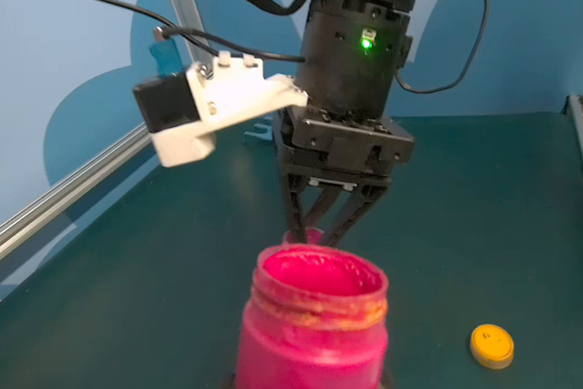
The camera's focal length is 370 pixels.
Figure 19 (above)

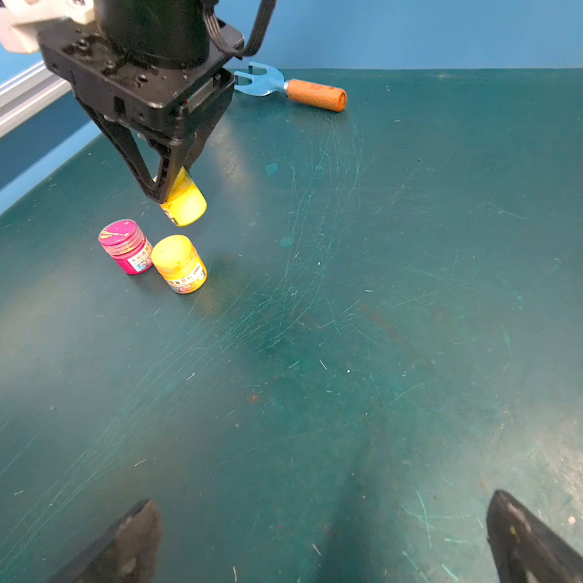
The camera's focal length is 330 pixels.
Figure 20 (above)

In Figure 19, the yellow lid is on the right.
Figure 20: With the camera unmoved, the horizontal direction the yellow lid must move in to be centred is right.
